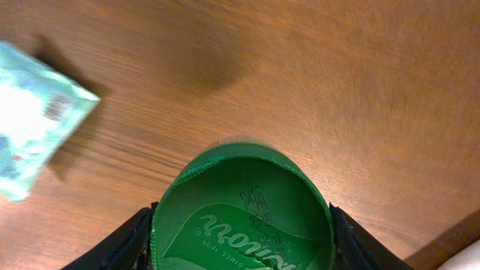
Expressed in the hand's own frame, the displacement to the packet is 165 millimeters left, 8 millimeters up and 127 millimeters forward.
